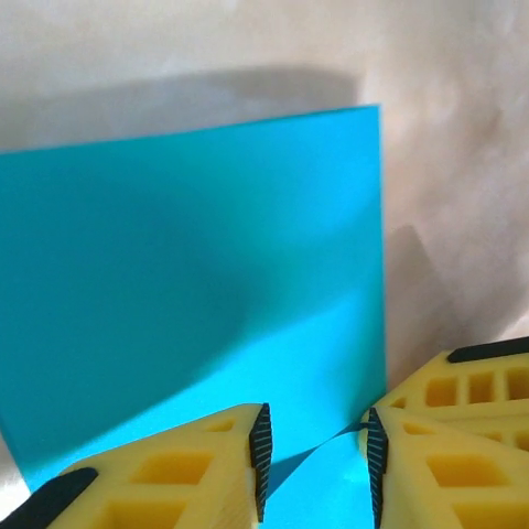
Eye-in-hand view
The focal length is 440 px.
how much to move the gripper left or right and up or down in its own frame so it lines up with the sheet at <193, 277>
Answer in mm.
28 mm left, 29 mm up

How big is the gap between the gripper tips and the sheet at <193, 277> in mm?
Approximately 43 mm

